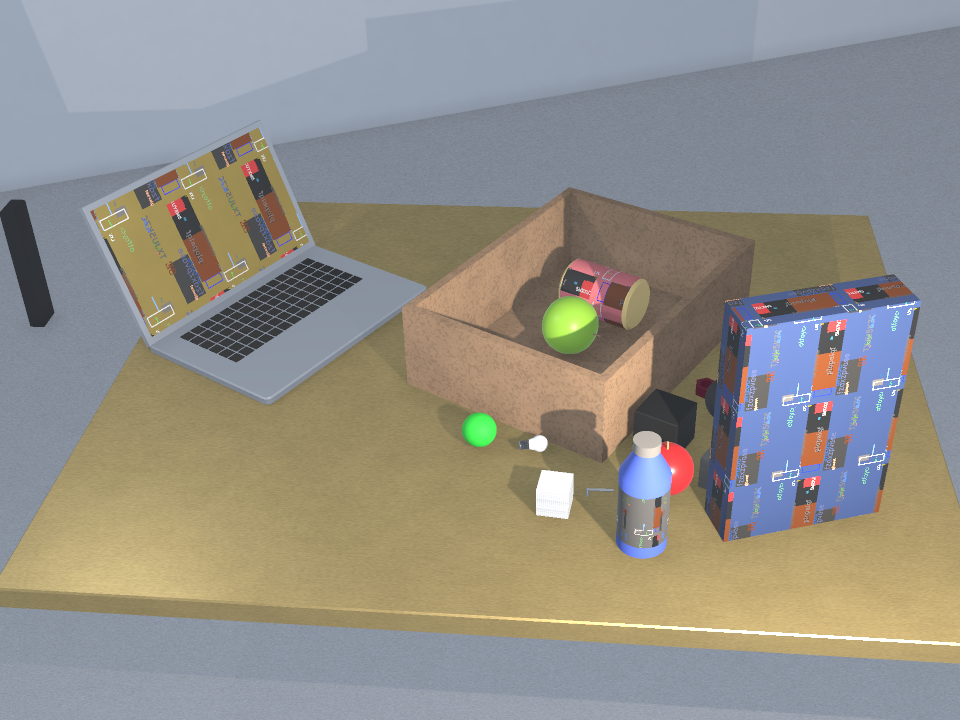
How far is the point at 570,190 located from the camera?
185.1 centimetres

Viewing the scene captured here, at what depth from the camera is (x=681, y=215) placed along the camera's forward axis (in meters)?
2.03

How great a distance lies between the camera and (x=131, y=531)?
143.9 centimetres

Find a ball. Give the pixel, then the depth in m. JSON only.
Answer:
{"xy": [479, 429], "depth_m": 1.522}

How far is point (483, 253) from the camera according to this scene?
170.4 cm

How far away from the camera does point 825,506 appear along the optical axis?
1.40 meters

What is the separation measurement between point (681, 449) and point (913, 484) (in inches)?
11.03

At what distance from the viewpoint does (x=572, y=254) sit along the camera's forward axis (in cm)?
190.4

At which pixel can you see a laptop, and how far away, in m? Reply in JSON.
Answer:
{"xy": [236, 270], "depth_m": 1.846}

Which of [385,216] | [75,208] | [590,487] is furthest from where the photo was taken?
[75,208]

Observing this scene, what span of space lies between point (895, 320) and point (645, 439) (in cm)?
28.2

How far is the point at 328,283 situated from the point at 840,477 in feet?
2.69

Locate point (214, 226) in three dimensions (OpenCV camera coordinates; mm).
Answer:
(-386, -194, 1821)

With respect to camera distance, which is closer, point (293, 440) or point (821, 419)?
point (821, 419)

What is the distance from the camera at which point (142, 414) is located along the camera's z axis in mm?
1624

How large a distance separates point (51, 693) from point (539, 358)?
111.8cm

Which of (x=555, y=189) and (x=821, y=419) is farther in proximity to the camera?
(x=555, y=189)

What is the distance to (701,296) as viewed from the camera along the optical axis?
1614mm

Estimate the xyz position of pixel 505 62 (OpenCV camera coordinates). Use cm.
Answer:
(8.0, -93.7, 394.4)
